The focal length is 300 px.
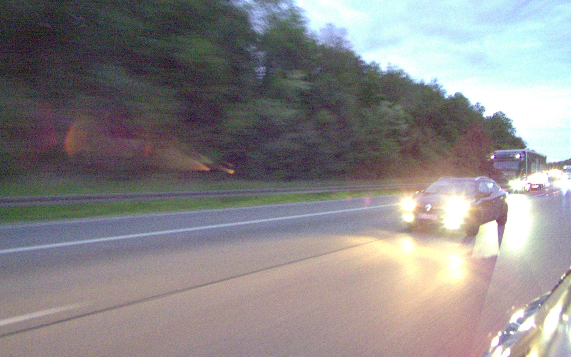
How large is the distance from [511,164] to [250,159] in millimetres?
24543

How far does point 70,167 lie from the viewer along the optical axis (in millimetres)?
19213

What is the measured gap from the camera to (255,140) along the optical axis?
28.7 m

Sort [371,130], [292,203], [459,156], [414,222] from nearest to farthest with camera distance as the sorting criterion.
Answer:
1. [414,222]
2. [292,203]
3. [371,130]
4. [459,156]

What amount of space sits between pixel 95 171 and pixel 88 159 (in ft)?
3.06

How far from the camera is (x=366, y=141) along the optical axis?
42.8m

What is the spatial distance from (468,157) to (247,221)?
69160 millimetres

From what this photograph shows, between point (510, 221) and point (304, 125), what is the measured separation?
843 inches

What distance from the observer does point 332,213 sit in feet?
38.4

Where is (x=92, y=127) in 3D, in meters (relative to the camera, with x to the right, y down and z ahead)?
(-13.69, -3.33, 21.32)

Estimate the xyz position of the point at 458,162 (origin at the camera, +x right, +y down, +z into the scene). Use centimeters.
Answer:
(3844, -263, 6407)

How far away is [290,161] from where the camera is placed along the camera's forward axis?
2789 centimetres

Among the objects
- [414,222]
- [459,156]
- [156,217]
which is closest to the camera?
[414,222]

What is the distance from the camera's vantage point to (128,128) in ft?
70.3

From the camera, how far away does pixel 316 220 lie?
9.90 m

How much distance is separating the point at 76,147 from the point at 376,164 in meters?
32.1

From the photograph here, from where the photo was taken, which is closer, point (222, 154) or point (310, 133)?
point (222, 154)

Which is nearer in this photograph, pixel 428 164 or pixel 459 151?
pixel 428 164

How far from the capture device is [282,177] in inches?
1040

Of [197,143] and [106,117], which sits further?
[197,143]

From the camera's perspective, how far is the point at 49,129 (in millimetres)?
19796

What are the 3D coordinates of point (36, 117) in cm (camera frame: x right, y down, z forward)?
(-1526, -342, 1836)

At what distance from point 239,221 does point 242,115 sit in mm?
18071
